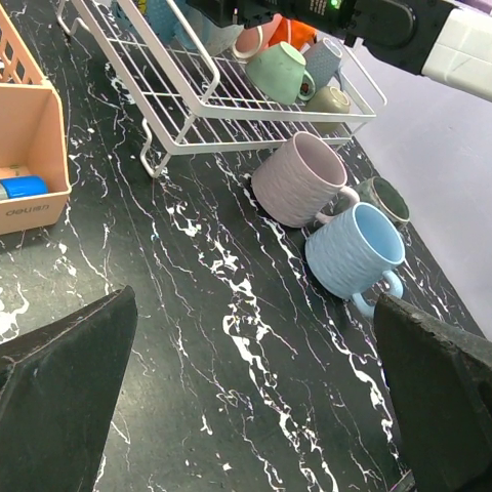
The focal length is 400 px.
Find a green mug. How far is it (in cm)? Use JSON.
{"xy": [278, 71], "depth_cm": 58.9}
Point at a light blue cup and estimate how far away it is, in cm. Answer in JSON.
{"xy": [355, 251], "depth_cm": 46.5}
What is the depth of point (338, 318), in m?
0.493
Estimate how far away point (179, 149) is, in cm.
39.9
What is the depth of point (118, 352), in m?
0.131
